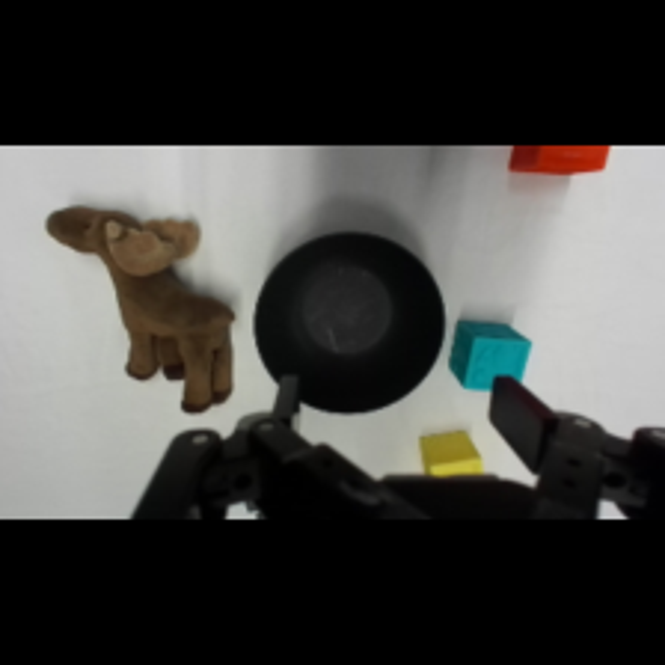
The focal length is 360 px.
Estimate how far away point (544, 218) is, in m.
0.35
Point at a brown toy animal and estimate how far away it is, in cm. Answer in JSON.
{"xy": [170, 328], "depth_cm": 33.6}
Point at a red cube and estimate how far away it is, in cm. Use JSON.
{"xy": [562, 161], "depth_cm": 29.1}
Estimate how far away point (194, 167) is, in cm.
34.2
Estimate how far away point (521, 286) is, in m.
0.37
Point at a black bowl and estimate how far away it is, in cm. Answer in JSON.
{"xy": [360, 322], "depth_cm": 38.1}
